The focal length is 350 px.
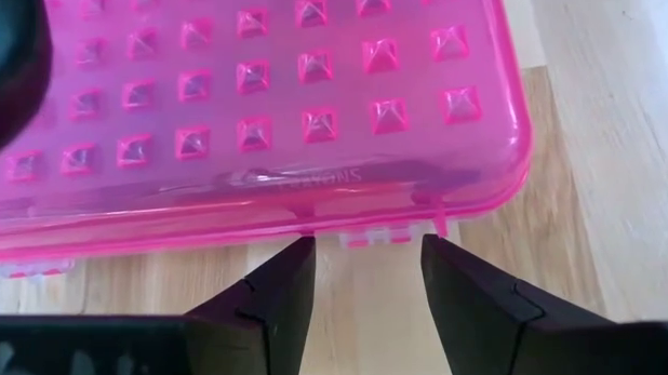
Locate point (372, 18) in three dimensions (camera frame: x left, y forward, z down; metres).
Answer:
(-0.010, 0.094, -0.045)

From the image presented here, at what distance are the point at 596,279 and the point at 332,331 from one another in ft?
0.33

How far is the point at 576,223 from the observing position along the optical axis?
0.429 feet

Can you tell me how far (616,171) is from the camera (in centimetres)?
13.3

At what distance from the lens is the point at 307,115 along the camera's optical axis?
91 mm

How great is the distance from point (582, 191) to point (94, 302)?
0.683 ft

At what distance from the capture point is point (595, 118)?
13.9cm

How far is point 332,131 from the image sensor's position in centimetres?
8.9

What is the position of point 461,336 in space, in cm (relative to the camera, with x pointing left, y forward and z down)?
(-2.9, 7.8, 3.4)

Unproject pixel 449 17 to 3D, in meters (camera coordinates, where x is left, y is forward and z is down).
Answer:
(-0.030, 0.090, -0.044)

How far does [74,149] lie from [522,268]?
15.4 cm

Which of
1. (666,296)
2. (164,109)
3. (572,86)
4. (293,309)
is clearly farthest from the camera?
(572,86)

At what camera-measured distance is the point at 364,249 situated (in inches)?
5.54

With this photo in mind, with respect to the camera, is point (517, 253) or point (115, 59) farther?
point (517, 253)

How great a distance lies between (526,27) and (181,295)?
0.19m

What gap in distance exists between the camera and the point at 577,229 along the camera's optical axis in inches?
5.12

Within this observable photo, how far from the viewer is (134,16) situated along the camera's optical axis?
105 mm

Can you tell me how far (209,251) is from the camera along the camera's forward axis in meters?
0.15

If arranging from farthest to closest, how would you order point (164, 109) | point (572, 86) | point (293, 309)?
point (572, 86), point (164, 109), point (293, 309)

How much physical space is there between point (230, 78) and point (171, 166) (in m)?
0.03

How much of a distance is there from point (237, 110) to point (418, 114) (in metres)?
0.05

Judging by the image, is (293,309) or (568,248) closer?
(293,309)

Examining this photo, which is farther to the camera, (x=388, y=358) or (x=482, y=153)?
(x=388, y=358)
